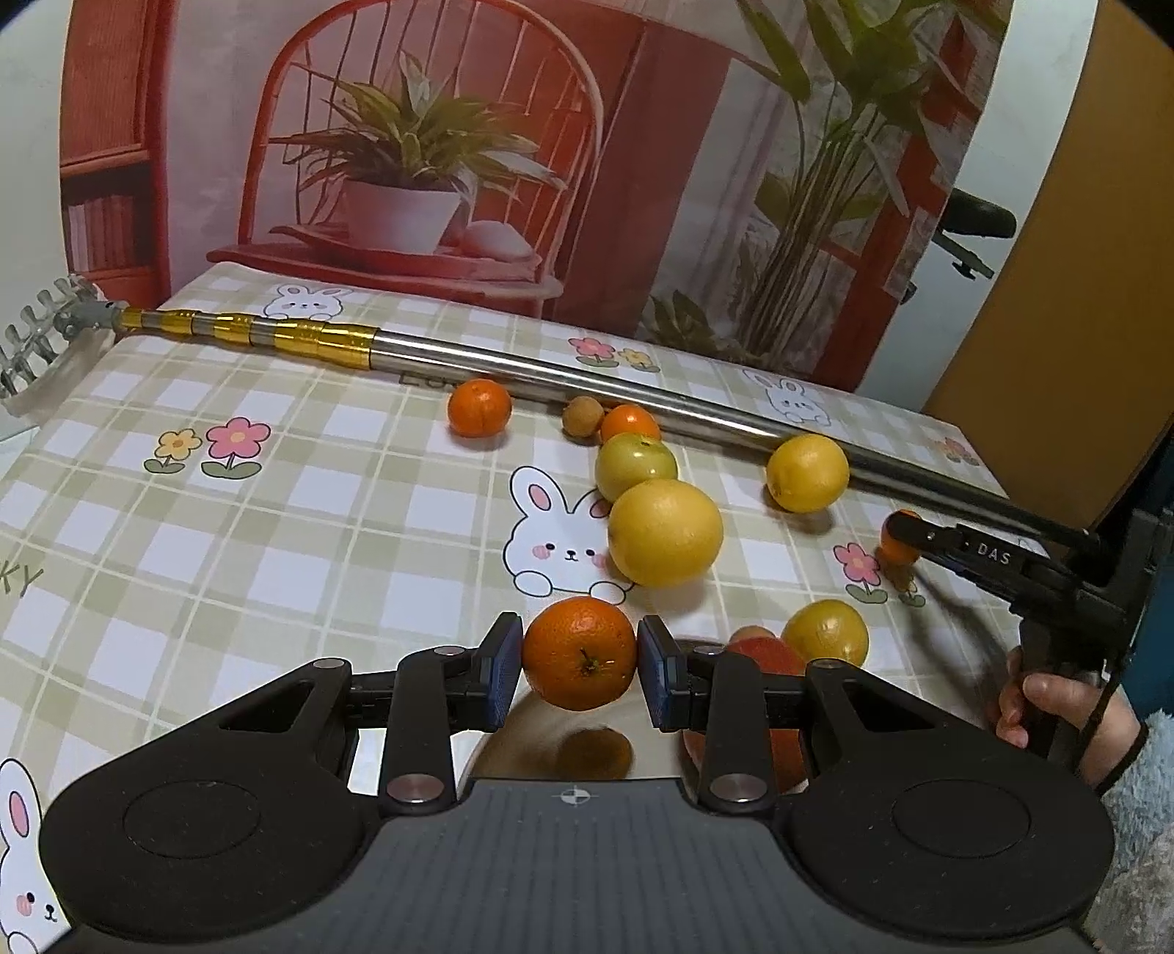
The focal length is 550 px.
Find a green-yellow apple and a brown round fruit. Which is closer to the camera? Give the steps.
Green-yellow apple: at (635, 464), depth ≈ 29.8 cm
Brown round fruit: at (584, 417), depth ≈ 35.5 cm
Comparison: 29.8 < 35.5
Answer: green-yellow apple
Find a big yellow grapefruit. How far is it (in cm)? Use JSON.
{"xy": [665, 533], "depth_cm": 25.5}
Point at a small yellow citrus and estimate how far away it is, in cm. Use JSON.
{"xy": [826, 633], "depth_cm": 23.8}
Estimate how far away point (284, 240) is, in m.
0.56
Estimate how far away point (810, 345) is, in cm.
74.7
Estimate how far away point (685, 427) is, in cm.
38.8
